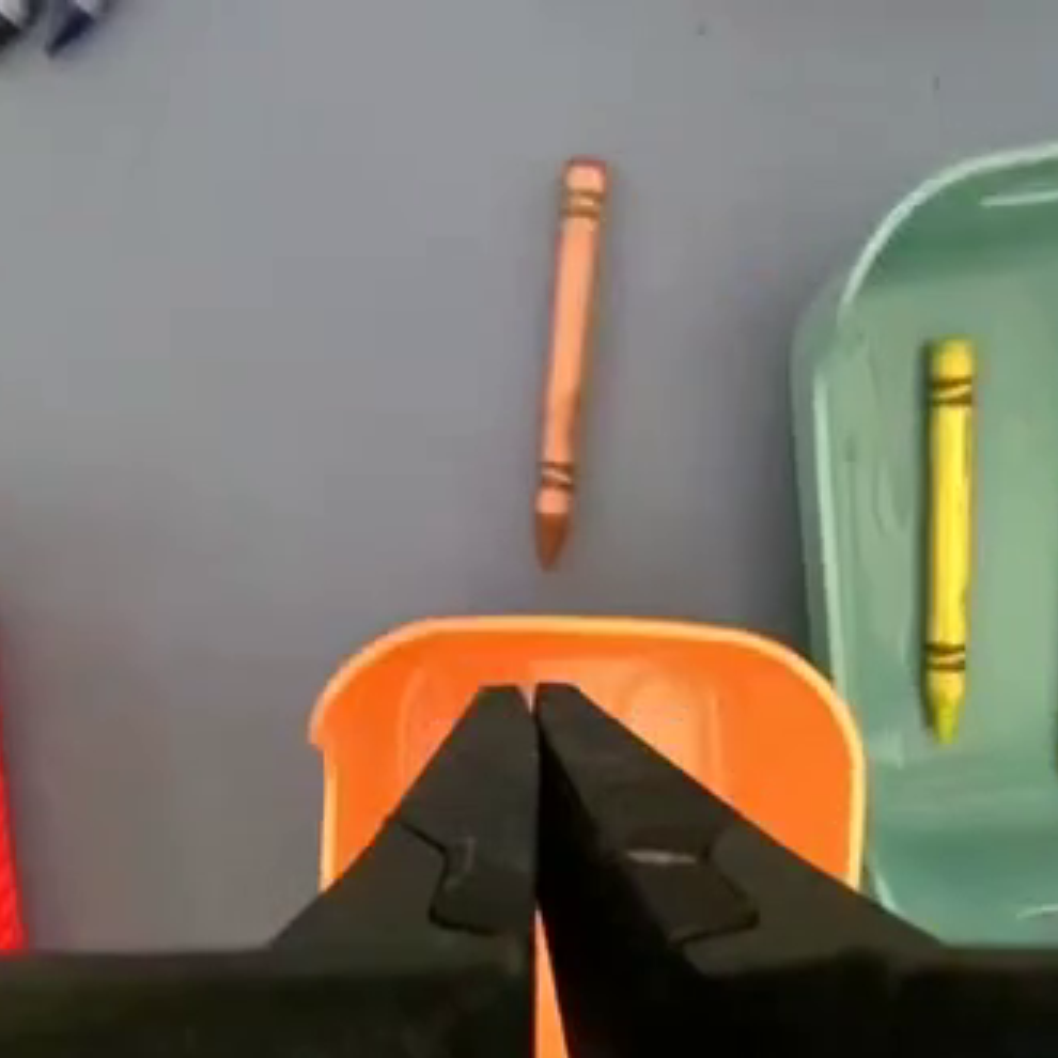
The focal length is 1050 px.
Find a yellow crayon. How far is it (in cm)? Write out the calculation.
Position in the image: (950, 363)
Edge pixels: (946, 742), (951, 341)
Apparent size = √((951 - 946)² + (742 - 341)²) = 401 px
Actual size ≈ 9.0 cm
Distance = focal length × actual size / apparent size = 1050 × 9.0 / 401 = 23.6 cm
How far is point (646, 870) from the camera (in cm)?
6.9
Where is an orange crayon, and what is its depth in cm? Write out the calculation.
Position in the image: (588, 177)
Edge pixels: (553, 563), (587, 157)
Apparent size = √((587 - 553)² + (563 - 157)²) = 407 px
Actual size ≈ 9.1 cm
Distance = focal length × actual size / apparent size = 1050 × 9.1 / 407 = 23.5 cm
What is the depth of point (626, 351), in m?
0.239
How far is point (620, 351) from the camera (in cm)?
23.9
